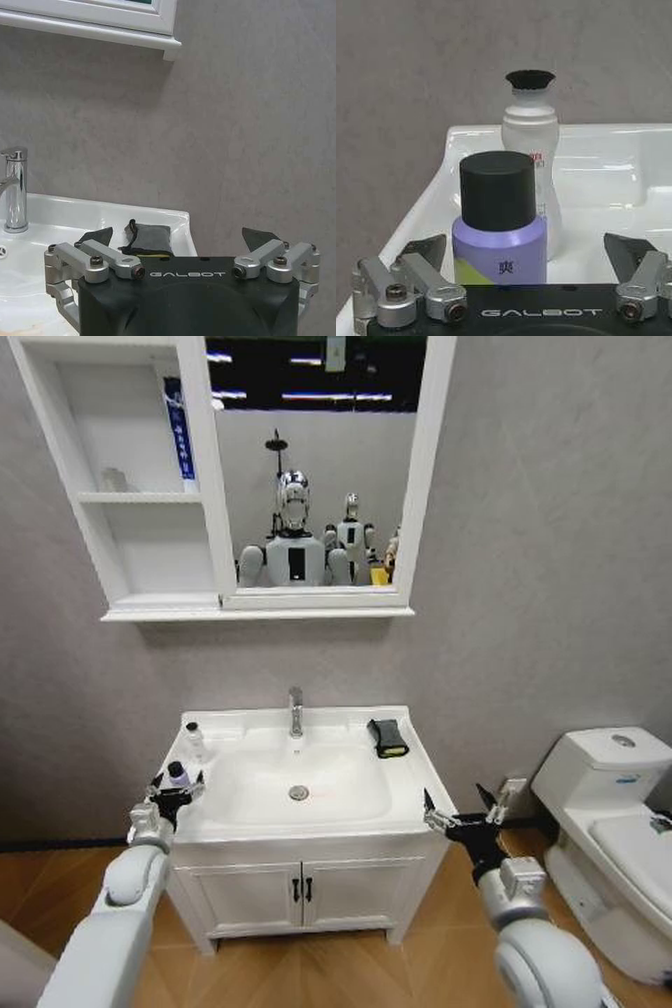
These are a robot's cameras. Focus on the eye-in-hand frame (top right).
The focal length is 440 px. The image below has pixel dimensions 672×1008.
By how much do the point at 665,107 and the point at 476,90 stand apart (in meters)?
0.214

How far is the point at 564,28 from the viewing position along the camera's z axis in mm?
465

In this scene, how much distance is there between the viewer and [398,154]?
0.526m

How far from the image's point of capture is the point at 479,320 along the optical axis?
0.128 meters

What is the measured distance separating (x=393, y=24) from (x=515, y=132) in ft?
0.827

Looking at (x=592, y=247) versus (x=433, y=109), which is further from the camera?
(x=433, y=109)

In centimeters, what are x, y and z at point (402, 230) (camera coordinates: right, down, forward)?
(-7.1, 4.4, 30.7)

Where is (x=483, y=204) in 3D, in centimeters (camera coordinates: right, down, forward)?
(-0.8, 1.5, 18.0)

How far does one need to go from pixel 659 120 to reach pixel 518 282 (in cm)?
36.3

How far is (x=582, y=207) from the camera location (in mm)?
439

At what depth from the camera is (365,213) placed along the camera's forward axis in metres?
0.557

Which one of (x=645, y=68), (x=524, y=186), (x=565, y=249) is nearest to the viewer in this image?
(x=524, y=186)

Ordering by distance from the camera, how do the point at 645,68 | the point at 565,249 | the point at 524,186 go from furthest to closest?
the point at 645,68 → the point at 565,249 → the point at 524,186

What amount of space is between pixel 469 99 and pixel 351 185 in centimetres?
18.8

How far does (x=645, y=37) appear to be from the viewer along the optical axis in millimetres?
462

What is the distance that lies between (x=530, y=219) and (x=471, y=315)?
6.3 cm

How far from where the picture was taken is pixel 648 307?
0.414 feet

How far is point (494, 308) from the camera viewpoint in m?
0.134

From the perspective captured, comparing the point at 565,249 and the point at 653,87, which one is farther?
the point at 653,87

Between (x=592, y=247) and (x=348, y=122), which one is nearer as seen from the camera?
(x=592, y=247)

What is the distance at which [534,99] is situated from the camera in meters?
0.305

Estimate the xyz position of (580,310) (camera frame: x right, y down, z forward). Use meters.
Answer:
(0.023, 0.043, 0.132)

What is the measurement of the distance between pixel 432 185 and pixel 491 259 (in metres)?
0.227
